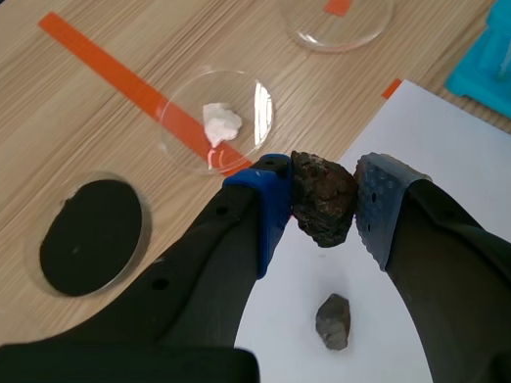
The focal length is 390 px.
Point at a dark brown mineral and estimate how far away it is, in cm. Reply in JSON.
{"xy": [324, 188], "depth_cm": 13.3}
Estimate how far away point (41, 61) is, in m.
0.35
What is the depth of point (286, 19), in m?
0.32
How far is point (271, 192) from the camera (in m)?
0.12
